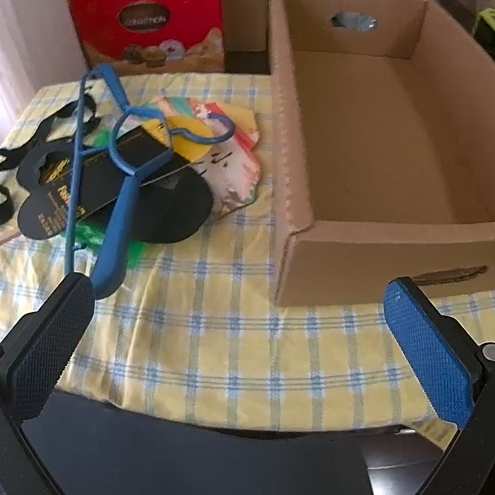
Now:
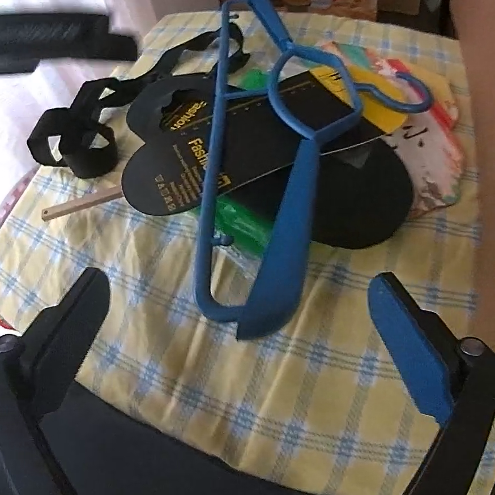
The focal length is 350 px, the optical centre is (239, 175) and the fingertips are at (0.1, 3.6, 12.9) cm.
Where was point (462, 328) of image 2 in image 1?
[265, 288]
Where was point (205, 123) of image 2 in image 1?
[68, 175]
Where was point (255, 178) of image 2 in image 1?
[100, 206]
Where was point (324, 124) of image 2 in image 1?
[143, 163]
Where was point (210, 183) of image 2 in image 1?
[71, 214]
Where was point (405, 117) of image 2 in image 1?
[210, 147]
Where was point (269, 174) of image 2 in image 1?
[109, 203]
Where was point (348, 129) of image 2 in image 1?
[163, 164]
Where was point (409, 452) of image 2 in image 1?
[241, 380]
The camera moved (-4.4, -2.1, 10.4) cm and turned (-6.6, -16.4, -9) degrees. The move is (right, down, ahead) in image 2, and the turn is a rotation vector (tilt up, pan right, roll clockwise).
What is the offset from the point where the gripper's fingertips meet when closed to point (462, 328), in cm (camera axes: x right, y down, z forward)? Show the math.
Match in image 1: (265, 288)
Lens distortion: too large to triangulate
Depth by eye ≈ 15.7 cm
Right of the camera ≈ 12.9 cm
Down from the camera ≈ 8.8 cm
Offset = (right, down, depth) − fingertips = (12.9, 8.8, 15.7) − (0.1, 3.6, 12.9) = (12.8, 5.2, 2.8) cm
Is that point where the fingertips would close? no
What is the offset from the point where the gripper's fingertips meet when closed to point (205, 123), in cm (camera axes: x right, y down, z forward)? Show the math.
Match in image 1: (68, 175)
Lens distortion: too large to triangulate
Depth by eye ≈ 24.2 cm
Right of the camera = (x − centre x) × depth ÷ focal length = (205 − 239) × 24.2 ÷ 350 = -2.4 cm
Down from the camera = (y − centre y) × depth ÷ focal length = (123 − 175) × 24.2 ÷ 350 = -3.6 cm
Offset = (right, down, depth) − fingertips = (-2.4, -3.6, 24.2) − (0.1, 3.6, 12.9) = (-2.5, -7.2, 11.3) cm
Is that point where the fingertips would close? no
